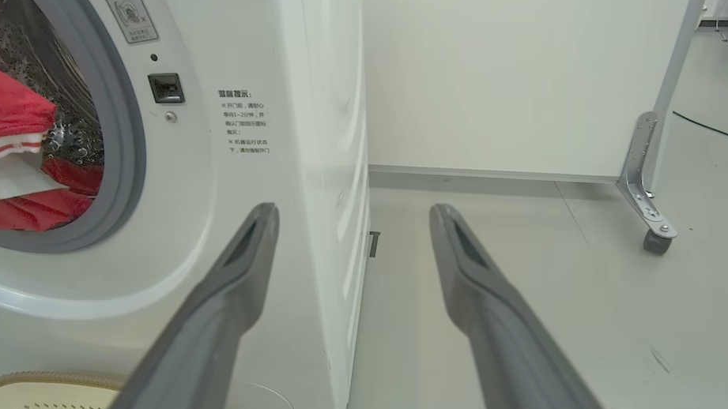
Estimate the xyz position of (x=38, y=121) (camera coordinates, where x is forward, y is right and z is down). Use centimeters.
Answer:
(24.1, -21.9, -5.6)

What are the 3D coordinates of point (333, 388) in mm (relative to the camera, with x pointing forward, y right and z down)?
(414, -31, 190)

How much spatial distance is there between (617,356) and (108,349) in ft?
2.183

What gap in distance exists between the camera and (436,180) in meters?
0.989

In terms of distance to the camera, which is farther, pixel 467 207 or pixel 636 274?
pixel 467 207

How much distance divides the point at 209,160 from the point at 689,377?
2.234 ft

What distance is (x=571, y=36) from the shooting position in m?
0.688

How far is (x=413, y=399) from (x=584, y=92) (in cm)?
62.4

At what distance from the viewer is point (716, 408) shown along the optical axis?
52.3cm

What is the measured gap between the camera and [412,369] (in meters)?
0.573

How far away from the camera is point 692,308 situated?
25.93 inches

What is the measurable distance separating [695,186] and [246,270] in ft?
3.877

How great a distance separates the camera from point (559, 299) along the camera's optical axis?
0.679 meters

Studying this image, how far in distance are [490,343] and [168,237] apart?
0.314m

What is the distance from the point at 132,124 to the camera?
0.263 metres

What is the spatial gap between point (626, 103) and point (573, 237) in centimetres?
27.5

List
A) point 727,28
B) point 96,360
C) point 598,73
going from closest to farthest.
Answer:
point 96,360 → point 598,73 → point 727,28

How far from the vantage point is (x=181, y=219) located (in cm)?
31.1

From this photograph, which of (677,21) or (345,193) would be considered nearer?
(345,193)

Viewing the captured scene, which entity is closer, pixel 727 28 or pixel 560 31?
pixel 560 31

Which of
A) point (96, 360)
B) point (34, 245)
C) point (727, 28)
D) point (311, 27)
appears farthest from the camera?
point (727, 28)

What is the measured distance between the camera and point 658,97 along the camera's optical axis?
738mm

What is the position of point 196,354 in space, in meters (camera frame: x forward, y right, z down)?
(0.064, -0.028, 0.025)
